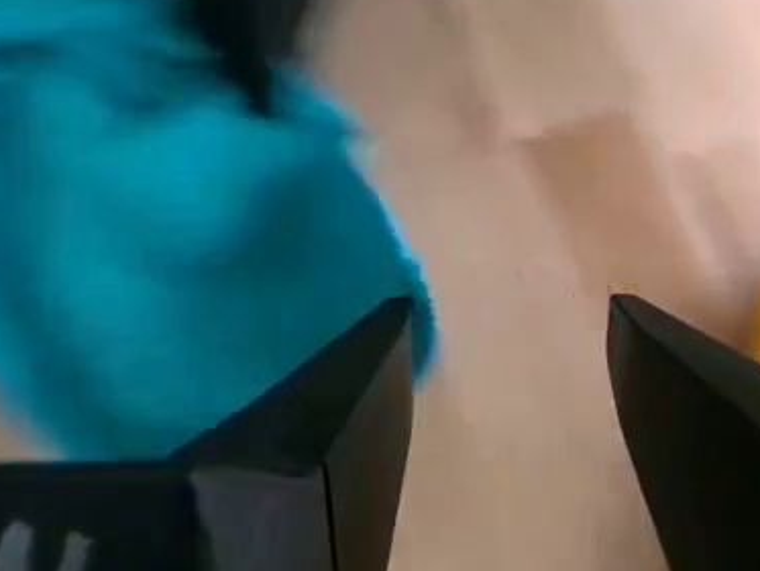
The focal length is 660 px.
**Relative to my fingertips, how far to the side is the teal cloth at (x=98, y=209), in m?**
0.10 meters to the left

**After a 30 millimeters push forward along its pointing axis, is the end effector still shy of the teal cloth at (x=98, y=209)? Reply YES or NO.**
YES

